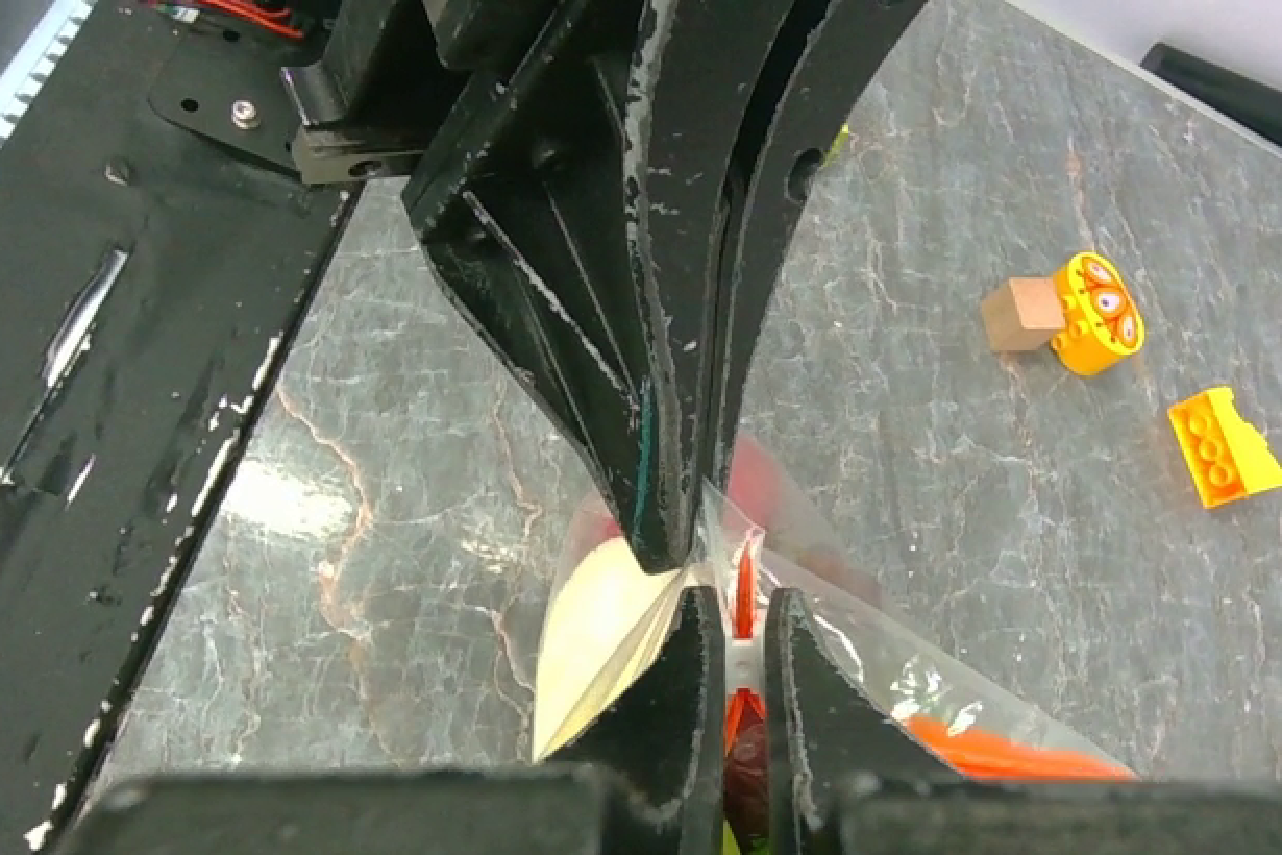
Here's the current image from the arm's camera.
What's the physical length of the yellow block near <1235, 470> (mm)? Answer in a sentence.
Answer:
The span of the yellow block near <1235, 470> along its longest direction is 64mm.
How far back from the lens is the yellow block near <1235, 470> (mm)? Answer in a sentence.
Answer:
Along the camera's viewing axis, the yellow block near <1235, 470> is 511mm out.
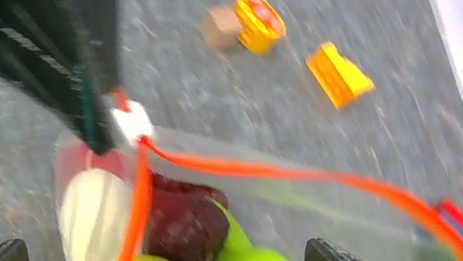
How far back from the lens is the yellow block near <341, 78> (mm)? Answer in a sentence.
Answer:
Along the camera's viewing axis, the yellow block near <341, 78> is 565mm out.
